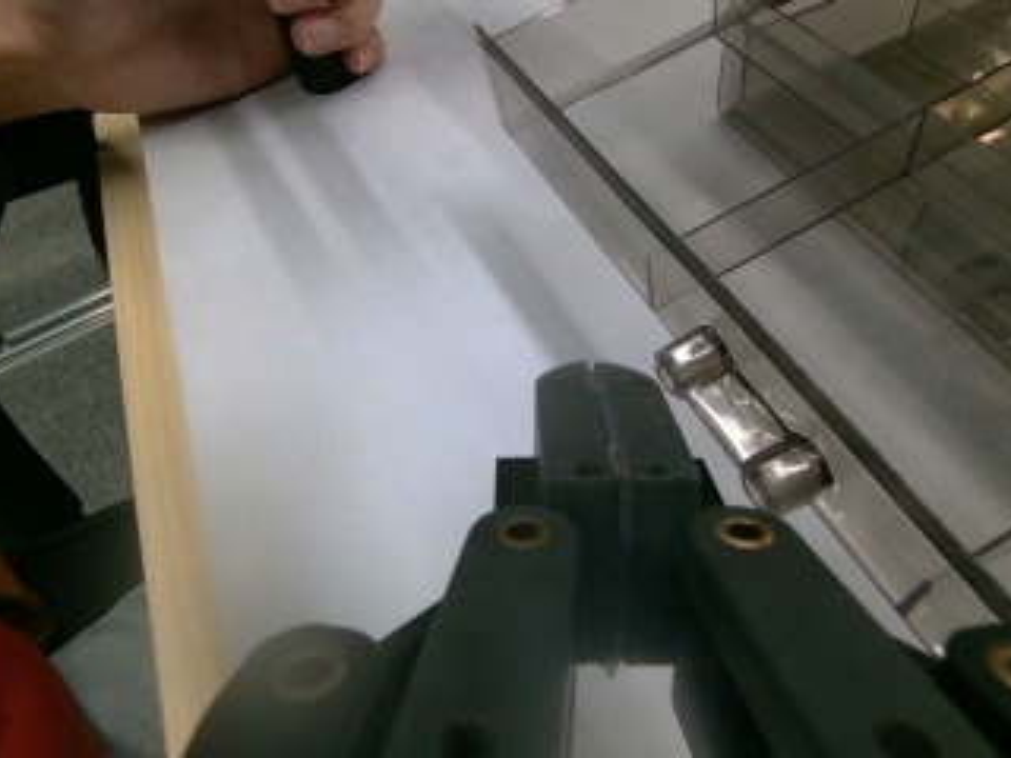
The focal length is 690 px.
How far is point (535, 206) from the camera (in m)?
0.216
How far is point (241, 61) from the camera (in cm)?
26.7
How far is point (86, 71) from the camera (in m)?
0.242
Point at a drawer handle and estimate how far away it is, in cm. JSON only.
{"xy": [737, 424], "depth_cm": 11.2}
